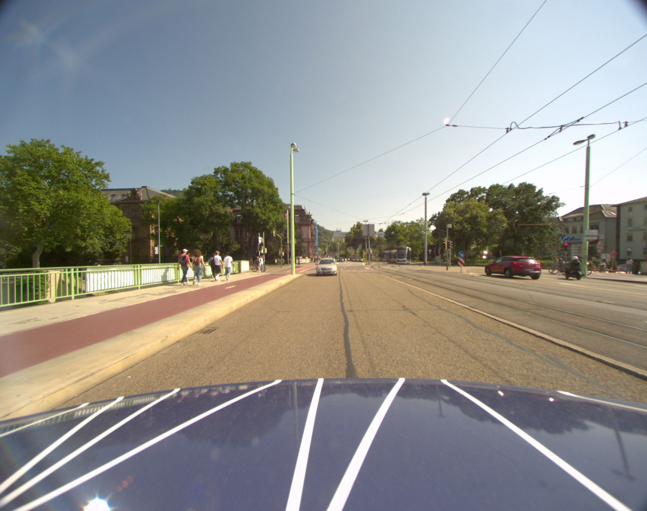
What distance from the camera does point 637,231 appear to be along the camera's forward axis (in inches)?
2537

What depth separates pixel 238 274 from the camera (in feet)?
68.3

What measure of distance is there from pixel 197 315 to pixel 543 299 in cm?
1102

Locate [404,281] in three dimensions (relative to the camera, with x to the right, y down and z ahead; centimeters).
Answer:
(484, 158, 1446)

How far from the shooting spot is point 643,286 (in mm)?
13121

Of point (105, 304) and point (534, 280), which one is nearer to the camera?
point (105, 304)

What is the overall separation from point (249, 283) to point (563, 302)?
13.1 m

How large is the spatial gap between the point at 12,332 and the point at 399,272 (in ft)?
72.1

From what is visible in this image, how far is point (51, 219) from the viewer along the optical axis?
2805 cm

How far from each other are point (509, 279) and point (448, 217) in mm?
34685

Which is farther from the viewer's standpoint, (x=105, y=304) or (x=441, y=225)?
(x=441, y=225)

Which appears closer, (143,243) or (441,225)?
(441,225)

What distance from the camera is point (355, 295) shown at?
32.9 ft

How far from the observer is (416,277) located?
17.2 meters

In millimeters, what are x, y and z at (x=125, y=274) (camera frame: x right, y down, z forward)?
(-7851, 742, 9410)

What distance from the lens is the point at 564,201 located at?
5497cm

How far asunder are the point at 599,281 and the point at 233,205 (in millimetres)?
52335

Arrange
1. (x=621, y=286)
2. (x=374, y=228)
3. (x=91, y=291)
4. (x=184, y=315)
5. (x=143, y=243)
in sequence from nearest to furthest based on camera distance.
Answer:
(x=184, y=315) → (x=91, y=291) → (x=621, y=286) → (x=374, y=228) → (x=143, y=243)

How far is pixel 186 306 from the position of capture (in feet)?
24.5

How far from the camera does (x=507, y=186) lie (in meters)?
69.9

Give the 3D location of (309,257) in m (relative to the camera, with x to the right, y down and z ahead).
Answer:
(-3.70, 0.49, 61.66)

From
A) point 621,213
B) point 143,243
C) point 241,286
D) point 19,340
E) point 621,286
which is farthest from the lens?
point 621,213

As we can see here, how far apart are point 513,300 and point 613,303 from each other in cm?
270
